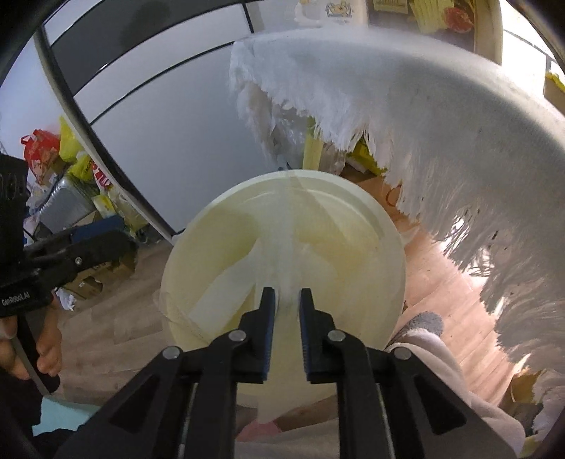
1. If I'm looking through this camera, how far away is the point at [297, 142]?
21.9 in
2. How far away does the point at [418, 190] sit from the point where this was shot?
5.2 in
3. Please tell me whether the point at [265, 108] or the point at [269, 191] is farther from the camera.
the point at [265, 108]
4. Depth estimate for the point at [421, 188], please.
5.1 in
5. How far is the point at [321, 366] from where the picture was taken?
2.6 in
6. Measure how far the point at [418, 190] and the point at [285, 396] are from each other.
6.8 in
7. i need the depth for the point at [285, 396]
4.7 in
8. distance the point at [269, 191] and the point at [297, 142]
14.7 in
